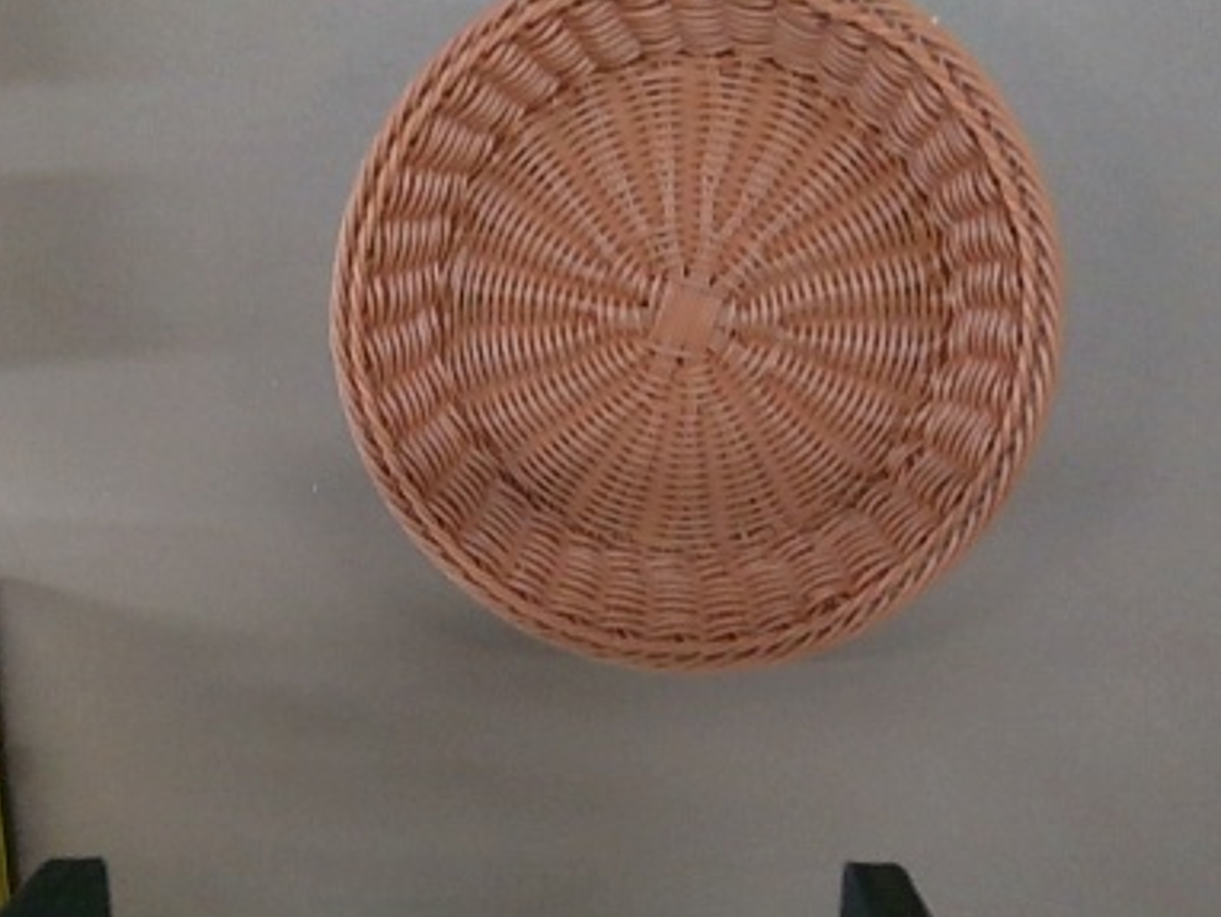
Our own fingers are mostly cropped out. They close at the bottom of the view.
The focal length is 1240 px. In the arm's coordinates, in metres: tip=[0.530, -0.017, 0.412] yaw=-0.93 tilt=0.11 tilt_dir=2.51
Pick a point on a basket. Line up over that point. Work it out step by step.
Basket: at (701, 257)
Going straight down, the gripper lands at: (643, 422)
Error right in the picture ≈ 0.025 m
Error up in the picture ≈ 0.072 m
Picture right, in the arm's axes = (cos(yaw), sin(yaw)) = (cos(-0.93), sin(-0.93)) = (0.598, -0.802)
Picture up, in the arm's axes = (-sin(yaw), cos(yaw)) = (0.802, 0.598)
Move = error right · picture right + error up · picture up = 0.025 · (0.598, -0.802) + 0.072 · (0.802, 0.598) = (0.073, 0.023) m
New position = tip + move = (0.530, -0.017) + (0.073, 0.023) = (0.603, 0.006) m
Length of the move = √(0.073² + 0.023²) = 0.077 m
Lined up to begin with (within 0.02 m)? 0.077 ≥ 0.02, so no
